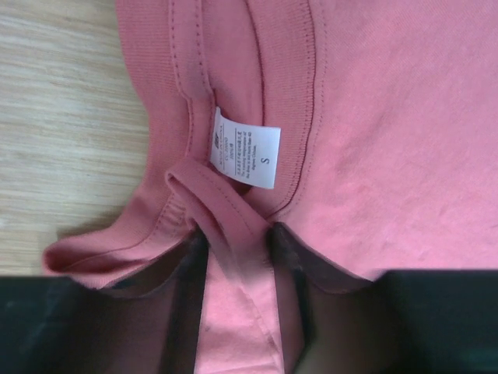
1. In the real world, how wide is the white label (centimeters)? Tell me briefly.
2.7cm, roughly.
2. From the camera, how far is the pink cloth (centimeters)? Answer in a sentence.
It's roughly 13.1cm from the lens.
